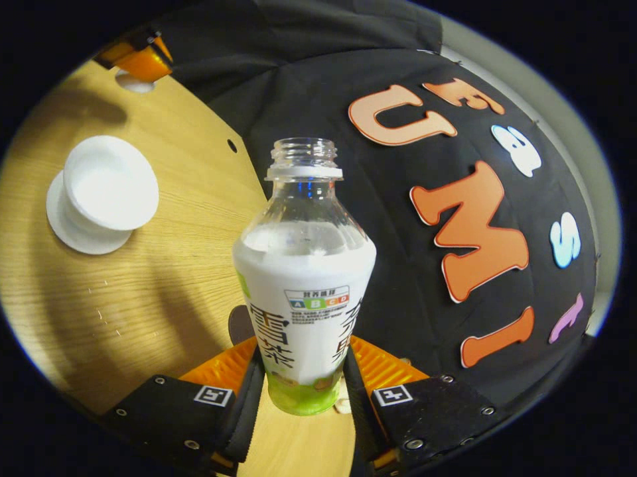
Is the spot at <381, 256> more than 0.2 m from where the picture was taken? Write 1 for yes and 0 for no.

1

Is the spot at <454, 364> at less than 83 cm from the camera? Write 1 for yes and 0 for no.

1

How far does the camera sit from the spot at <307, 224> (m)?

Estimated at 0.072 m.

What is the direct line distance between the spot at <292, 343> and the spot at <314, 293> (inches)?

About 1.2 in.

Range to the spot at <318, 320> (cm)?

That's 7.2 cm.

